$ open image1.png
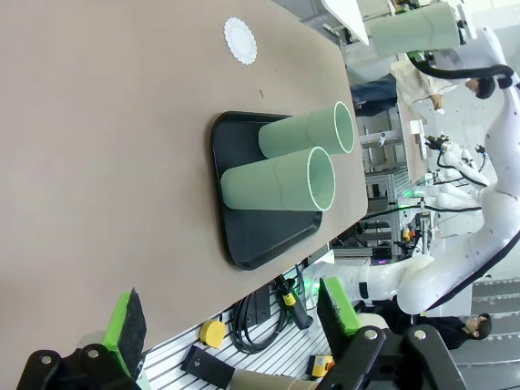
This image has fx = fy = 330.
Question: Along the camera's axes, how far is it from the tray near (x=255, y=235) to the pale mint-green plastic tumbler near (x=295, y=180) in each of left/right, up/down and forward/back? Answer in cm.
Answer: right: 3.9 centimeters, up: 9.9 centimeters and back: 15.6 centimeters

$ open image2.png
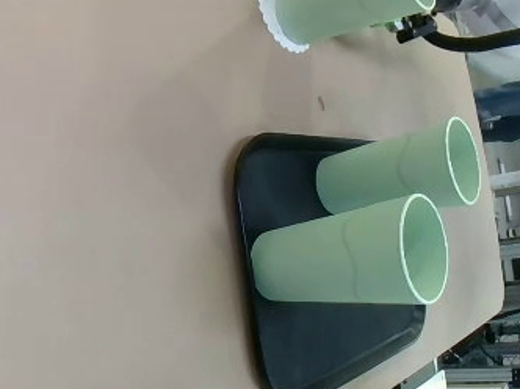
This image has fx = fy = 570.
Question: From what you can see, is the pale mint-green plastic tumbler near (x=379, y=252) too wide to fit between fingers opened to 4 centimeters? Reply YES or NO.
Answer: YES

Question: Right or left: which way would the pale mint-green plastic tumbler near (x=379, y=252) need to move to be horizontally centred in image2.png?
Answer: left

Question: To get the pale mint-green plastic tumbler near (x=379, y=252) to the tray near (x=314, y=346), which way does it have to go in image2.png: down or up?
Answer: down

